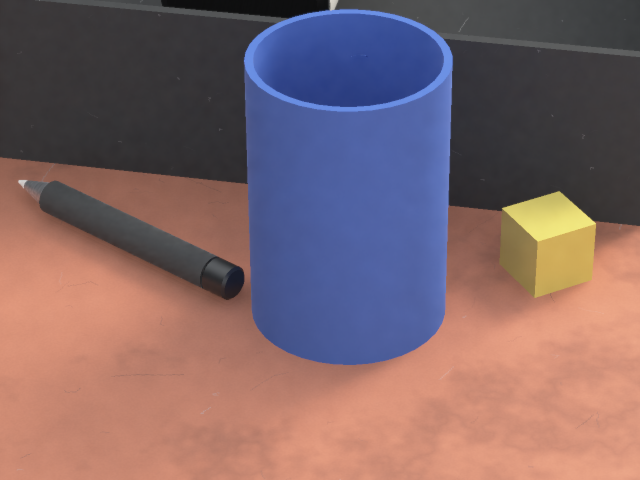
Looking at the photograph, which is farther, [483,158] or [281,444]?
[483,158]

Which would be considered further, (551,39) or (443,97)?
(551,39)

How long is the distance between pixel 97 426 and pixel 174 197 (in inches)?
5.81

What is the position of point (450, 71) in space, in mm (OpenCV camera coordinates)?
(45, -58, 767)

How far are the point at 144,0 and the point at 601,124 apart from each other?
0.266 meters

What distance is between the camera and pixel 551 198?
847mm

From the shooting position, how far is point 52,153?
0.916 m

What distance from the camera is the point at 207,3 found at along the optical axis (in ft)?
3.122

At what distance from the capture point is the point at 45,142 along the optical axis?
0.914 m

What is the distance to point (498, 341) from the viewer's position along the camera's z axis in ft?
2.671

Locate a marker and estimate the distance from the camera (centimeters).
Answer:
(138, 238), 85.2 centimeters

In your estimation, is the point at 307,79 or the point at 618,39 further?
the point at 618,39

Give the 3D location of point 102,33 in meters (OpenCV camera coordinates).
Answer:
(-0.086, -0.081, 0.879)

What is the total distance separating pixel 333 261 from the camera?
778mm

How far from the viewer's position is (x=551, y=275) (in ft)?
2.739

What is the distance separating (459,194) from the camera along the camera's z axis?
2.907 feet

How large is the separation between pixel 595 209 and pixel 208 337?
0.167 m

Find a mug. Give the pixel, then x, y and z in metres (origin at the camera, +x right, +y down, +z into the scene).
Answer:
(348, 184), at (0.010, -0.019, 0.760)

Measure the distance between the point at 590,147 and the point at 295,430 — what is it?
6.93 inches
